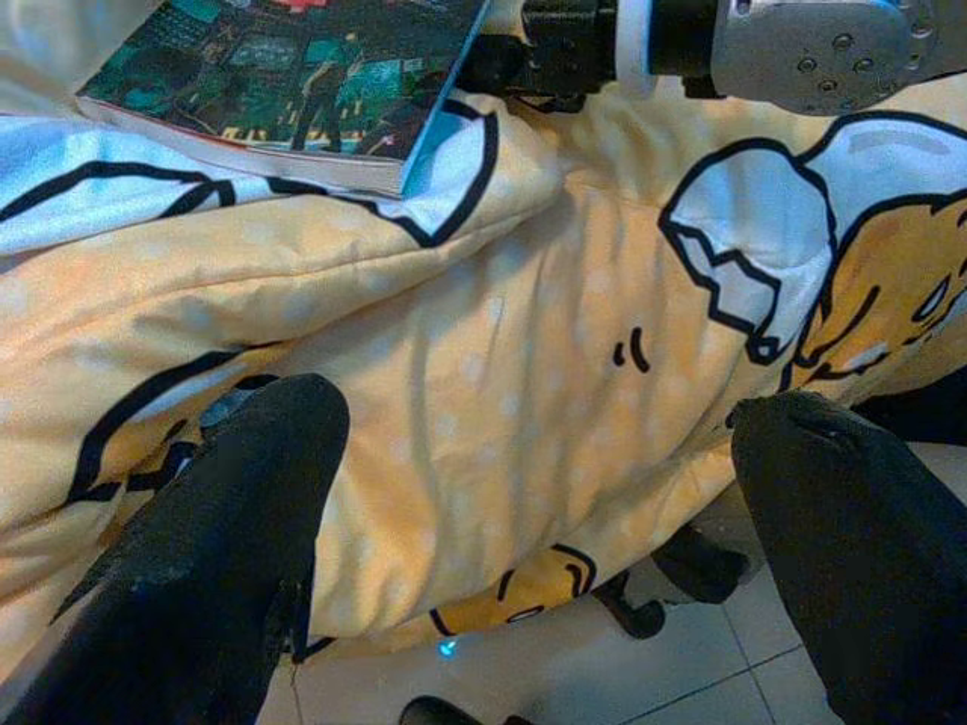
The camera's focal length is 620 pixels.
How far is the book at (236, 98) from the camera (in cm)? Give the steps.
Actual size ≈ 14.4 cm
Edges: (79, 98), (444, 98)
Size in the image = 444 − 79 = 365 px
Depth = focal length × actual size / size in the image = 620 × 14.4 / 365 = 24.5 cm
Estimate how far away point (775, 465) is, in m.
0.090
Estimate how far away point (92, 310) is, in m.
0.178
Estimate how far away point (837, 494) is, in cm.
7.5
